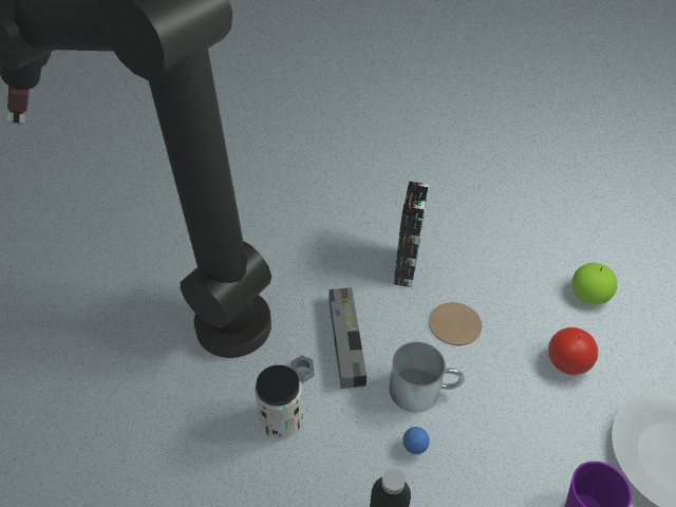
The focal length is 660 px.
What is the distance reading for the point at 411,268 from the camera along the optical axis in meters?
1.261

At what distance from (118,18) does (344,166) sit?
84.1cm

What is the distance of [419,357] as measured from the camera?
1.142 metres

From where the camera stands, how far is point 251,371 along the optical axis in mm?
1167

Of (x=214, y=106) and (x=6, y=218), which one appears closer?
(x=214, y=106)

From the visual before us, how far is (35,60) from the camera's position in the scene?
104.1 centimetres

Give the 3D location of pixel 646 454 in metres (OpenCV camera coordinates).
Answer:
(0.497, 0.324, 1.065)

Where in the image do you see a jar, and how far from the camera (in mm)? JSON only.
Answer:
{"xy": [279, 400], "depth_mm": 997}

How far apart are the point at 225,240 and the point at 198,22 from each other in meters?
0.350

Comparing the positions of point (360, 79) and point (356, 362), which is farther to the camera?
point (360, 79)

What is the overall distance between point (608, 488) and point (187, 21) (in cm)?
87.2

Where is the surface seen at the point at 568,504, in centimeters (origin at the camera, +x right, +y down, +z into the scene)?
(34.1, 37.1, 97.8)

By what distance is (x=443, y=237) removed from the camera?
55.01 inches

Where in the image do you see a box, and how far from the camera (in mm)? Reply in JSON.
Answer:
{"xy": [410, 233], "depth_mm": 1195}

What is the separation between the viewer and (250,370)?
46.00 inches

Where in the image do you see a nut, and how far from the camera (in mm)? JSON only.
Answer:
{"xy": [303, 362], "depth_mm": 1167}

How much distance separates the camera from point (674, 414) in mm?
1109

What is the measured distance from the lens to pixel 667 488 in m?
1.028

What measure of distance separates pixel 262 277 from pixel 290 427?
25.3cm
